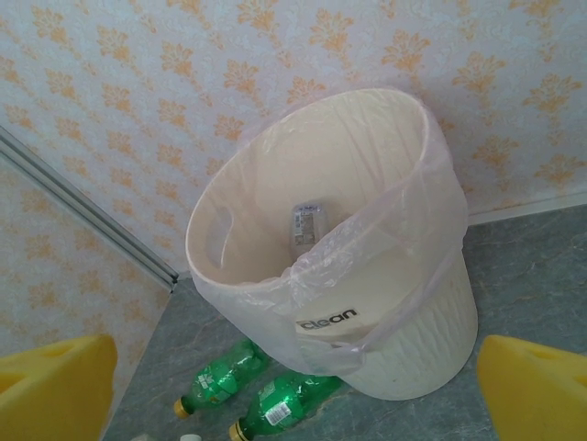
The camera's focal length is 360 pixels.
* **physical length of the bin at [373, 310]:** 36.7 cm
